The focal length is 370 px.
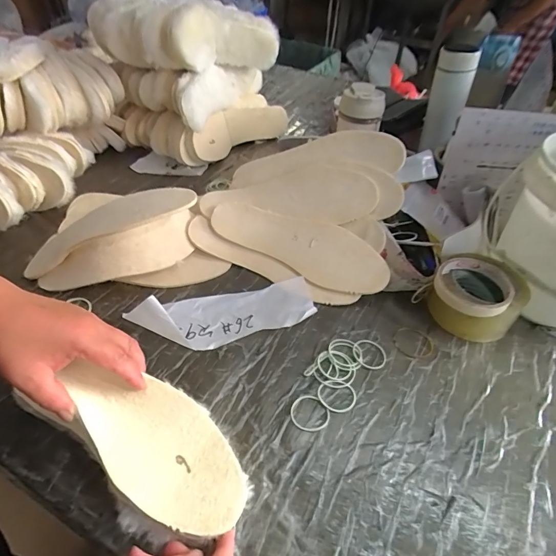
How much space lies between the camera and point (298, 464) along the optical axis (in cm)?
36.4

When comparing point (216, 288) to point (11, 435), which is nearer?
point (11, 435)

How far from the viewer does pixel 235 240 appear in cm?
56.2

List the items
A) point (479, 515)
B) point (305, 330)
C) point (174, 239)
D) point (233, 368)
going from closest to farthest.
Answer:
point (479, 515) → point (233, 368) → point (305, 330) → point (174, 239)

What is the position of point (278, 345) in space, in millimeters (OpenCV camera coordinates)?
(0, 86, 465)

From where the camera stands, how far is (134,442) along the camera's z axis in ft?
1.11

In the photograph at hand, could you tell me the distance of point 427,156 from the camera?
1.939 ft

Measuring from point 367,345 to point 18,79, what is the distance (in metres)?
0.68

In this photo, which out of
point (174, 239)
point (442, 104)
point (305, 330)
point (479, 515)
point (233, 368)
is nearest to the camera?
point (479, 515)

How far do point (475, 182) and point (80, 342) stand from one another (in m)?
0.59

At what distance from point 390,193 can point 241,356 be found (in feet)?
1.03

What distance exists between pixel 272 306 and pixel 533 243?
0.34 m

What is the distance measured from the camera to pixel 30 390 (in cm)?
30.3

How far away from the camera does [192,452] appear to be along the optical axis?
0.34 m

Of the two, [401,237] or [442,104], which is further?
[442,104]

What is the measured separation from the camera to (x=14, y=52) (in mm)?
569

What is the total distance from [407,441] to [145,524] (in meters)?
0.26

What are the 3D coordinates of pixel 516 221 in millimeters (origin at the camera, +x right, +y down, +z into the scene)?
(307, -72, 473)

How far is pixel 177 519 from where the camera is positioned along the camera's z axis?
0.30 m

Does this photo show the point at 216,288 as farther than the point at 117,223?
Yes

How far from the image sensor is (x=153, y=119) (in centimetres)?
74.6

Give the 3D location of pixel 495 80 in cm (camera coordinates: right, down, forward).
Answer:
(41.6, -37.8, 70.1)

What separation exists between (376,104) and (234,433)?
0.59m
